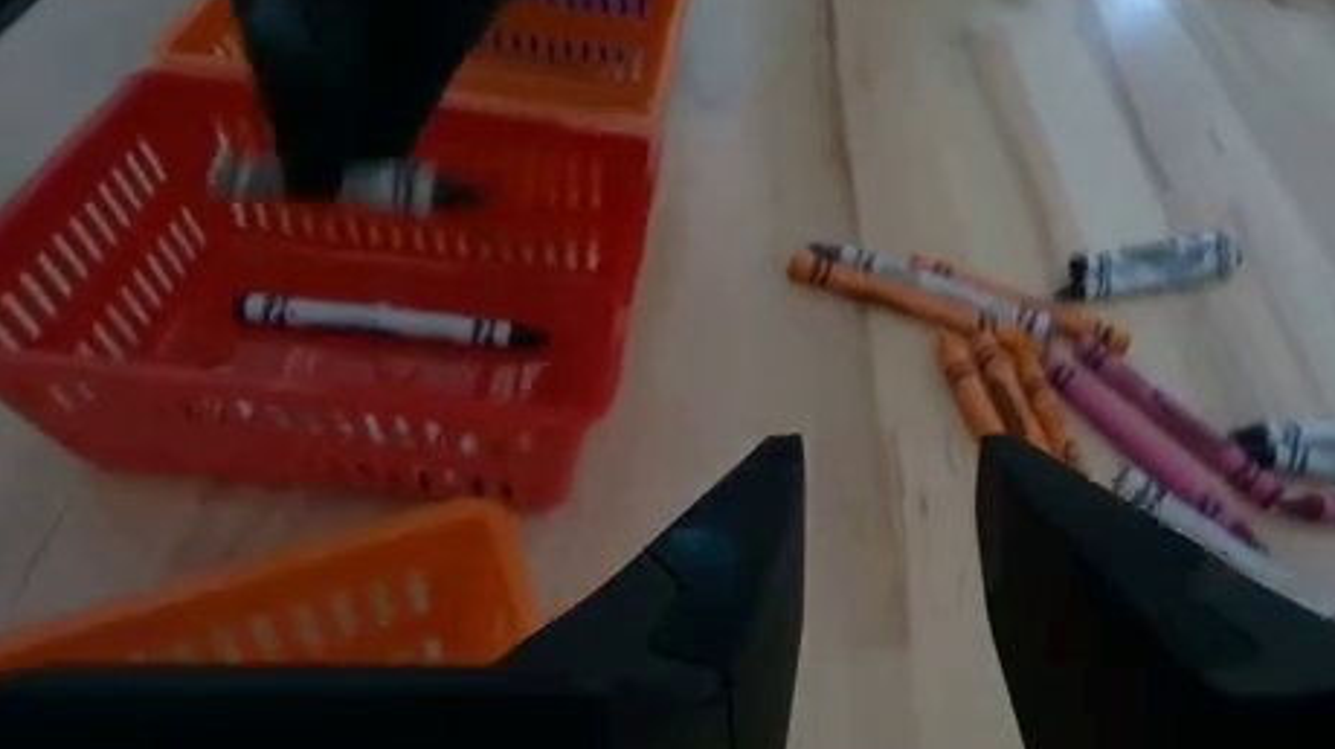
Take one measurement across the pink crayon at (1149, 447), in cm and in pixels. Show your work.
Real size ≈ 8.0 cm
Edge pixels: (1049, 366), (1256, 534)
Apparent size = √((1256 − 1049)² + (534 − 366)²) = 267 px
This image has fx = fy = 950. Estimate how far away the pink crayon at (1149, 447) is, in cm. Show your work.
Depth = focal length × real size / apparent size = 950 × 8.0 / 267 = 28.5 cm
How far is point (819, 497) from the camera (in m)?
0.27
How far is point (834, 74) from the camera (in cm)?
43.7
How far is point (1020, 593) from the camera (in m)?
0.09
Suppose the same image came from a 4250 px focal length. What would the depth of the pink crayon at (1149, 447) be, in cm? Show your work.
Depth = focal length × real size / apparent size = 4250 × 8.0 / 267 = 127.3 cm
